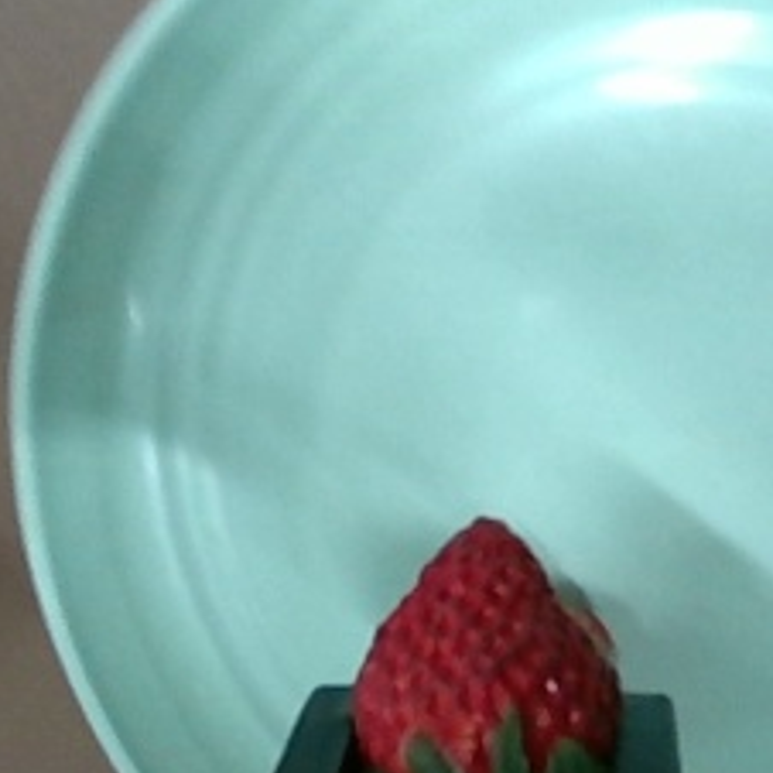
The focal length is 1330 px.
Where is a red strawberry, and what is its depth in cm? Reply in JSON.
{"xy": [487, 692], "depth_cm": 14.1}
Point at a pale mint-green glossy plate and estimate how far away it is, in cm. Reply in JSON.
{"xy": [733, 172], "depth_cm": 19.5}
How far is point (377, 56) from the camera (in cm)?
19.5
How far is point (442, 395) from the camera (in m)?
0.210
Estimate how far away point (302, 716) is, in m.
0.152
